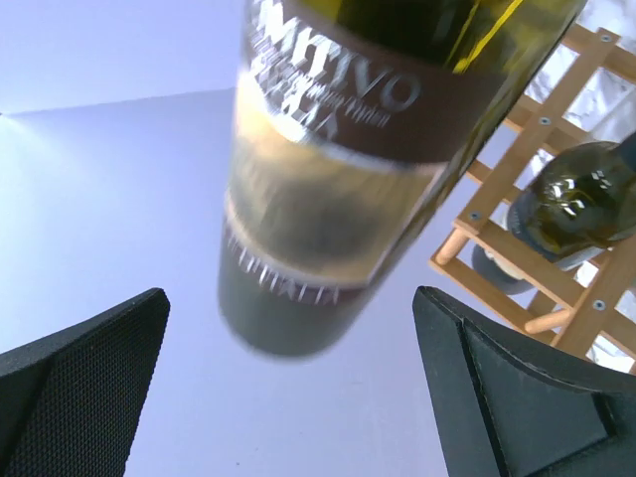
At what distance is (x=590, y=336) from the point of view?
29.4 cm

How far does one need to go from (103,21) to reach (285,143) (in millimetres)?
682

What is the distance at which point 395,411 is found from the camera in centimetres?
60.2

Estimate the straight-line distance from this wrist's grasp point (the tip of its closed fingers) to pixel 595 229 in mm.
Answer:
250

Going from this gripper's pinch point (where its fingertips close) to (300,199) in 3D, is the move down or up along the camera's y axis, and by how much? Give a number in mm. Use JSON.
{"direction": "up", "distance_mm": 32}

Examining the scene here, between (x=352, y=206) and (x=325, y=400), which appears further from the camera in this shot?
(x=325, y=400)

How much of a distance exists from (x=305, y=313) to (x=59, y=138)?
2.677ft

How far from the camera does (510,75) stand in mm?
92

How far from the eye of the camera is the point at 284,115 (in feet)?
0.339

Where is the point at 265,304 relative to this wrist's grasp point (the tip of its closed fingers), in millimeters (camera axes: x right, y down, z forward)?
(-10, 5, 16)

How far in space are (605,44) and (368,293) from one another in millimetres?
359

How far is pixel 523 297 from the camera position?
18.41 inches

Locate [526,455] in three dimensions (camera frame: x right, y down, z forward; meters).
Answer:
(0.038, 0.039, 0.078)

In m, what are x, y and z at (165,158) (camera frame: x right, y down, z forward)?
(-0.273, -0.142, 0.762)

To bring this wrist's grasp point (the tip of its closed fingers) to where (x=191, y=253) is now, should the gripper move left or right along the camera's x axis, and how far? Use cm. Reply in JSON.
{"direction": "left", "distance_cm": 19.7}

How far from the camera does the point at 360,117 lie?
9.5 centimetres

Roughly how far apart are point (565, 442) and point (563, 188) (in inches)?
10.90

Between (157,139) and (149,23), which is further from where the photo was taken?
(157,139)

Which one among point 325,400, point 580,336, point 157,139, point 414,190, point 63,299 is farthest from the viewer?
point 157,139

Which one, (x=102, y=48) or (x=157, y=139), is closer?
(x=102, y=48)

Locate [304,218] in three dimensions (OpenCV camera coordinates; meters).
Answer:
(-0.004, -0.006, 0.124)

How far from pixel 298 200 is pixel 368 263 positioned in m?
0.037

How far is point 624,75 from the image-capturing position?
371mm

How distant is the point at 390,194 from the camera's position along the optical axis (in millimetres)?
114

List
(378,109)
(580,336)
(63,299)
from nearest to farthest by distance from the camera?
1. (378,109)
2. (580,336)
3. (63,299)

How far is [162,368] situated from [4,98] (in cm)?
58.7

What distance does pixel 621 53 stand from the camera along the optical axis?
0.381m
